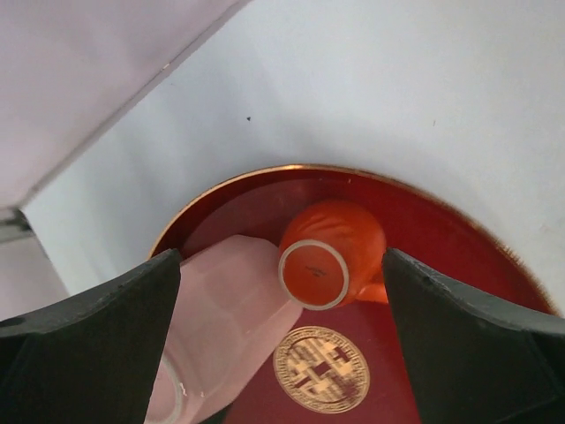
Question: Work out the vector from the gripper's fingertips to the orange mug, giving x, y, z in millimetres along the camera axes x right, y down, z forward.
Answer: (25, -1, 25)

